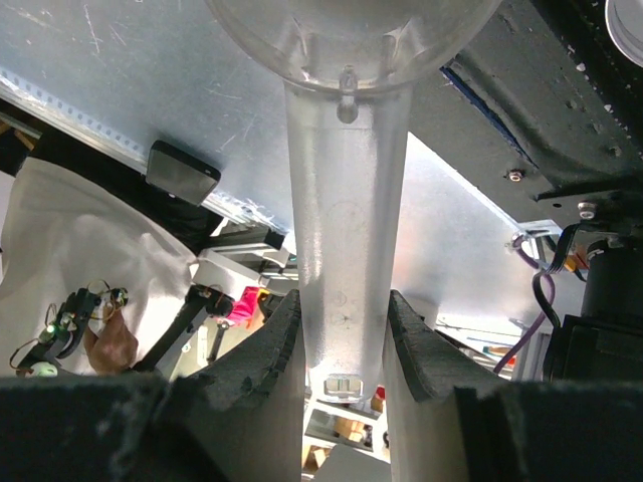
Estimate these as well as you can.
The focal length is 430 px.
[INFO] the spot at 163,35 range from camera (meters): 0.305
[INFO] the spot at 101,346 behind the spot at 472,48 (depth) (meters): 0.627
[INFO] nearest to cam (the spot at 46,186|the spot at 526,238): spot at 526,238
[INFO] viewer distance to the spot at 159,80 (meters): 0.367
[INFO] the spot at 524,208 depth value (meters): 0.336
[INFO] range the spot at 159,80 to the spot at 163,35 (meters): 0.068
